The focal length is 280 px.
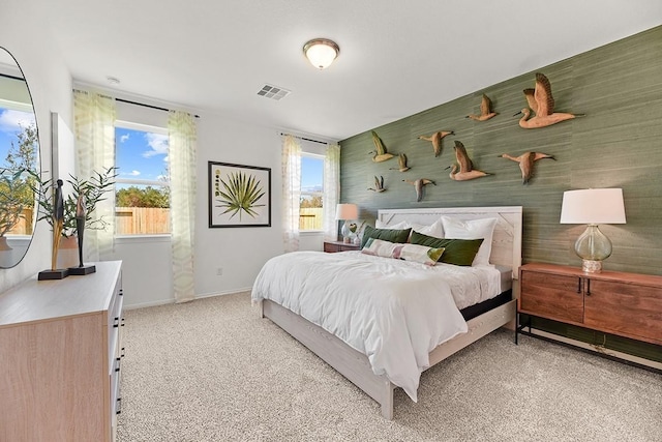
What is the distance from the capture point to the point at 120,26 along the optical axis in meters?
2.22

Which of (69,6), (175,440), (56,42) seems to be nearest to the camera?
(175,440)

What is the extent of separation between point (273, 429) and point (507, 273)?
2587mm

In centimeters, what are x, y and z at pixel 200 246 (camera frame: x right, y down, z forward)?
(-190, 38, 403)

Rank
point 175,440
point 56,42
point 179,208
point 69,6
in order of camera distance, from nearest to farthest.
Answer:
point 175,440 < point 69,6 < point 56,42 < point 179,208

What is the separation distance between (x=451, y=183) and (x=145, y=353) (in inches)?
149

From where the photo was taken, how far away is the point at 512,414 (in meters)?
1.70

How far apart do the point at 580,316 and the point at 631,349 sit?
0.60 metres

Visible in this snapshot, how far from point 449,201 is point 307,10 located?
8.84 ft

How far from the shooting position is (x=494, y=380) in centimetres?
205

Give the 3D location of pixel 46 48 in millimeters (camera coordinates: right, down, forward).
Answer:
(-2170, -1316, 2113)

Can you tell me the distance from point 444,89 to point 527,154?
3.92ft

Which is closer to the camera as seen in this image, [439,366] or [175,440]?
[175,440]

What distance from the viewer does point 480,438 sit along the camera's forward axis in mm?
1514

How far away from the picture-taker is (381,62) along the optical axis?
273cm

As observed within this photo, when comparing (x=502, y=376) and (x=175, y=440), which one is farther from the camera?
(x=502, y=376)

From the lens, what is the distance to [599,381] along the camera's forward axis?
2.06 m

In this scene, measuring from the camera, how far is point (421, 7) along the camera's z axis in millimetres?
2012

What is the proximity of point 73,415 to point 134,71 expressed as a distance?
3.17 metres

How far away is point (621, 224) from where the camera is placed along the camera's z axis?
2359 mm

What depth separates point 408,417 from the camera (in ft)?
5.50

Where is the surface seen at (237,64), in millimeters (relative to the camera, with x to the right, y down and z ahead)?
(-938, -1566, 2781)

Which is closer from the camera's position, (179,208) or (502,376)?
(502,376)
